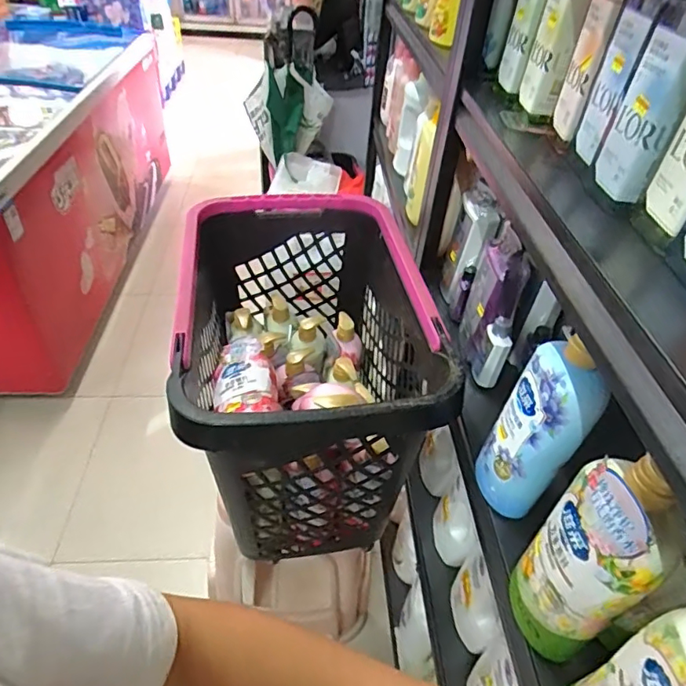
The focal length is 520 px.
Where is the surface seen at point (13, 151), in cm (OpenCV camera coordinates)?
(-131.0, -76.0, 207.4)

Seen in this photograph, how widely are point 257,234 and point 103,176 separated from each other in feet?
4.741

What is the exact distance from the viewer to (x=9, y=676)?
0.691 ft

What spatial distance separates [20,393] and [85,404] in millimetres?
208

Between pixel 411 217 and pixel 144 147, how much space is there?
6.320ft

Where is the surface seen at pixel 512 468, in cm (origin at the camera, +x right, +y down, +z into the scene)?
(18.5, 13.8, 57.1)

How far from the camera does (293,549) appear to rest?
0.889 meters

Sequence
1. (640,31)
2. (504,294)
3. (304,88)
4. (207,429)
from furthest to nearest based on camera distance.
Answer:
(304,88)
(504,294)
(207,429)
(640,31)

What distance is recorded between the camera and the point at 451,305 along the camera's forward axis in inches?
35.31

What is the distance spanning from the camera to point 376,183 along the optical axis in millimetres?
1733

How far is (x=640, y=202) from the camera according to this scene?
47.0 centimetres

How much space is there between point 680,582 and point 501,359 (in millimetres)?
357

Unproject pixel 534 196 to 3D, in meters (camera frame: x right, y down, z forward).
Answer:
(0.190, -0.145, 0.516)

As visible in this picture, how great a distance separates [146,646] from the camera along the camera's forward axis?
26.4cm

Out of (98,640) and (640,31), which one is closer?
(98,640)

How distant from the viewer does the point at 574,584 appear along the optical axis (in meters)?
0.434

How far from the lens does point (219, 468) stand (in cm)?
68.7

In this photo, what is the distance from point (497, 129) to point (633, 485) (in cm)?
50.3

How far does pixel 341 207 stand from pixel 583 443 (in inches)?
26.62

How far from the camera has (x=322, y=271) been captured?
3.638 ft

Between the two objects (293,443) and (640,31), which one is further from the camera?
(293,443)

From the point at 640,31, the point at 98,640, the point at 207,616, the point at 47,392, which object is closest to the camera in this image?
the point at 98,640

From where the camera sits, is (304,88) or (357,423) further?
(304,88)
